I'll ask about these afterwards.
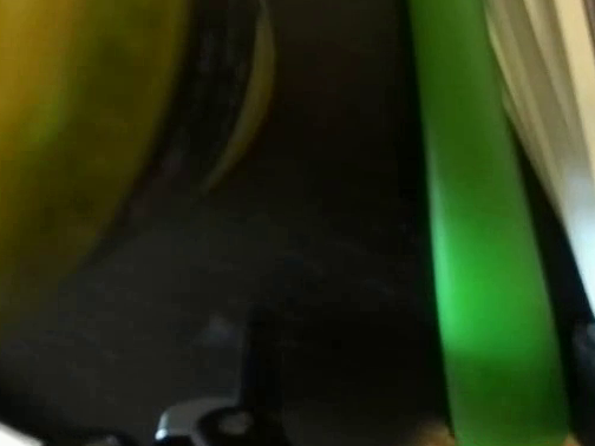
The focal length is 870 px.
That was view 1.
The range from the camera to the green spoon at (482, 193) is 154 millimetres.
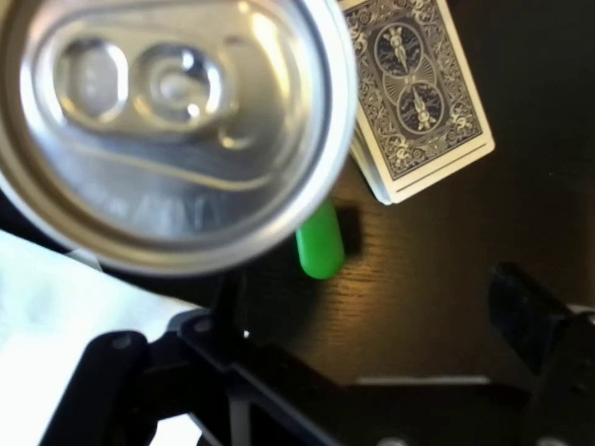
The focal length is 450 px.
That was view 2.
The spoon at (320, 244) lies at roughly 217 millimetres from the camera.
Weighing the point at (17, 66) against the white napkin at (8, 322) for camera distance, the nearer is the point at (17, 66).
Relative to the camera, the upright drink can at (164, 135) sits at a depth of 72 millimetres.
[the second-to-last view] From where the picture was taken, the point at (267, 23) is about 160 millimetres away.
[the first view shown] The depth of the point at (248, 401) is 132 millimetres.
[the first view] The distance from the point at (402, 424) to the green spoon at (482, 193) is 49 millimetres.
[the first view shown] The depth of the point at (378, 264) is 167 millimetres.
